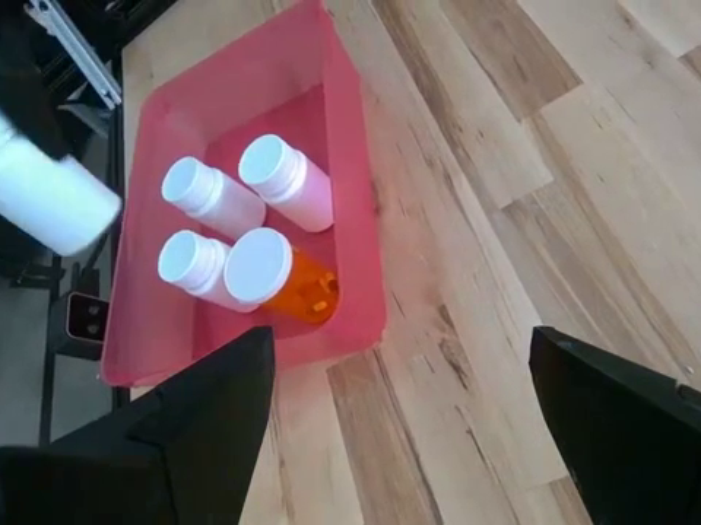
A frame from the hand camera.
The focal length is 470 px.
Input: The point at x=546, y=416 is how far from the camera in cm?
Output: Roughly 9.8 centimetres.
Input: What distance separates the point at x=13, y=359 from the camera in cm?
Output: Roughly 224.0 centimetres.
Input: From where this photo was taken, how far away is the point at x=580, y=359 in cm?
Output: Roughly 8.5 centimetres.
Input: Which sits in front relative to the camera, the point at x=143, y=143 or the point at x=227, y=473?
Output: The point at x=227, y=473.
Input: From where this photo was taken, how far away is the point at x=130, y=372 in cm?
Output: Roughly 31.5 centimetres.
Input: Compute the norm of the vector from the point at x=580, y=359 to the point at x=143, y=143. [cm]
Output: Roughly 39.0 centimetres.
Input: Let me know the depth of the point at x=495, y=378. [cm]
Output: Roughly 24.9 centimetres.
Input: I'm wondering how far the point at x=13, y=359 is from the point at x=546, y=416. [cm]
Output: Roughly 271.3 centimetres.
